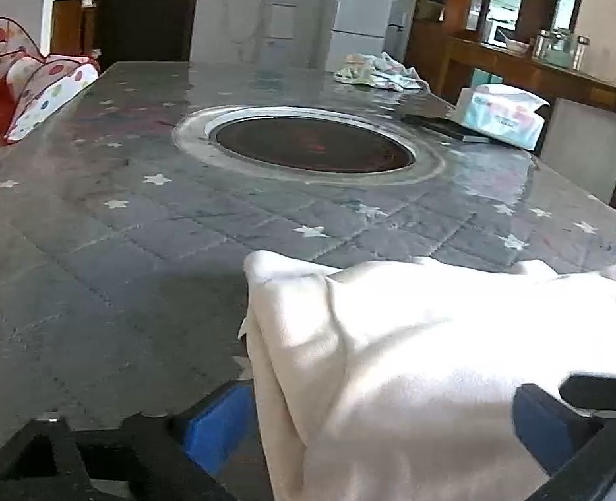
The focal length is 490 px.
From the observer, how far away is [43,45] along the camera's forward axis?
306.4 cm

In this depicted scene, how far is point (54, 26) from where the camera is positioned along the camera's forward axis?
10.432 feet

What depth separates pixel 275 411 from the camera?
0.604 feet

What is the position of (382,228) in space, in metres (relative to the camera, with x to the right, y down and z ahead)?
(0.056, -0.016, 0.366)

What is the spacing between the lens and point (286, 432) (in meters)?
0.176

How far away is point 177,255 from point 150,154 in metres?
0.200

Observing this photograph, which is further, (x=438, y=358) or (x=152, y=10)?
(x=152, y=10)

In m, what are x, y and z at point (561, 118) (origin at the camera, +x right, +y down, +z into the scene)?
(1.419, -0.775, 2.451)

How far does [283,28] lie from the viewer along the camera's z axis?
4125 mm

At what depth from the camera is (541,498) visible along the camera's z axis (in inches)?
2.39

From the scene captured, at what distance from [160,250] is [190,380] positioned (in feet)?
0.386

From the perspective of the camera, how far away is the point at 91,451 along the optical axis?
8.2 centimetres

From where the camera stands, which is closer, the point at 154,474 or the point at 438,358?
the point at 154,474

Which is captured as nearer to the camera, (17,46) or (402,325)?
(402,325)

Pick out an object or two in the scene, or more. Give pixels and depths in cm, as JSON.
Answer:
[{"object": "crumpled cloth", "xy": [380, 71], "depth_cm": 99.8}, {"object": "tissue pack", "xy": [502, 113], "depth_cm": 65.4}, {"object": "star-patterned grey table cover", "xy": [82, 268], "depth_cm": 27.0}, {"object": "folded white garment", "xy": [443, 368], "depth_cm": 19.1}, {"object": "round recessed hotplate", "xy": [313, 146], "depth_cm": 55.0}]

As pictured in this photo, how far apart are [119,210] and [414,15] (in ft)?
15.223

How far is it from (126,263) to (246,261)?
3.14 inches

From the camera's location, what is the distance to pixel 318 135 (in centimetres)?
58.9
